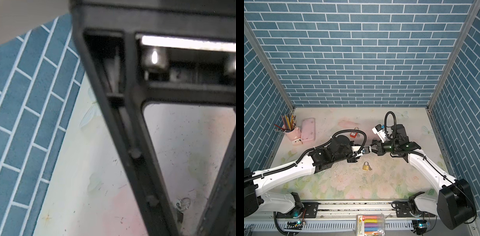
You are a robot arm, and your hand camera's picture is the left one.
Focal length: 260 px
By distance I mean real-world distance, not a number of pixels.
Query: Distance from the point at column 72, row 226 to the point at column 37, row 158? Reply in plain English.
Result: A string stretched from the point at column 37, row 158 to the point at column 72, row 226 would measure 20.5 cm.
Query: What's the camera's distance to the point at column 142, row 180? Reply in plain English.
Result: The point at column 142, row 180 sits 7.6 cm from the camera.
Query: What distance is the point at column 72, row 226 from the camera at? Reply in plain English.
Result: The point at column 72, row 226 has a depth from the camera of 47.8 cm.
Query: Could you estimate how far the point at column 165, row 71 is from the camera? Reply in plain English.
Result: The distance between the lens and the point at column 165, row 71 is 7.0 cm.
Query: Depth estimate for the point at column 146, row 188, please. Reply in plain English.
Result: In camera coordinates, the point at column 146, row 188 has a depth of 7.6 cm.
